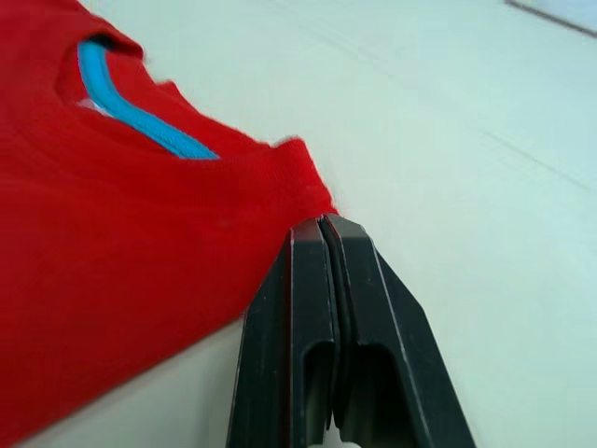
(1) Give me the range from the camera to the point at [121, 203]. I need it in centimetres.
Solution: roughly 11.4 cm
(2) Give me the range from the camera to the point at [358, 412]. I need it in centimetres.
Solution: roughly 6.2 cm
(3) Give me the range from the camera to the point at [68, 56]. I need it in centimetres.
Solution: roughly 15.8 cm
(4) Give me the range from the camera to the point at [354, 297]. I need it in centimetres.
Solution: roughly 6.1 cm
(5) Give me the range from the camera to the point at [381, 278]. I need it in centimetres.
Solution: roughly 6.6 cm
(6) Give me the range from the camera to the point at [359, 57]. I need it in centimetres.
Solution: roughly 21.0 cm
